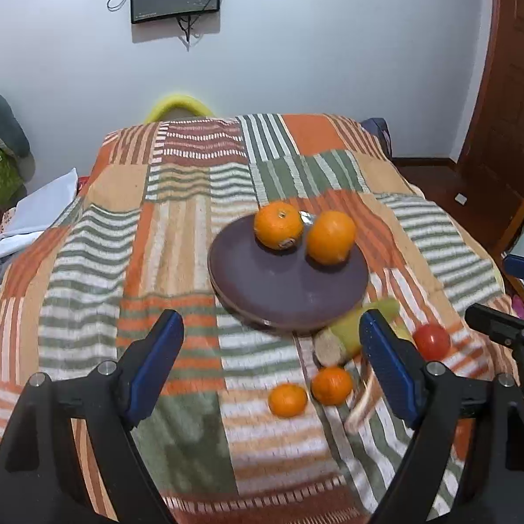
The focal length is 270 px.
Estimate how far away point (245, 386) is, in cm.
22.0
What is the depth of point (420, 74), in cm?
131.1
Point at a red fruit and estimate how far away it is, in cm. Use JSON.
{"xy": [431, 340], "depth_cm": 23.0}
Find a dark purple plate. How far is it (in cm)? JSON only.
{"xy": [282, 290], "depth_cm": 30.0}
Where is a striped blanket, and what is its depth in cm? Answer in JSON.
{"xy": [123, 254], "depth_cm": 31.9}
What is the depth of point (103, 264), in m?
0.299
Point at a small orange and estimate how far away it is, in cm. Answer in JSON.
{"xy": [277, 221], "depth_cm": 32.8}
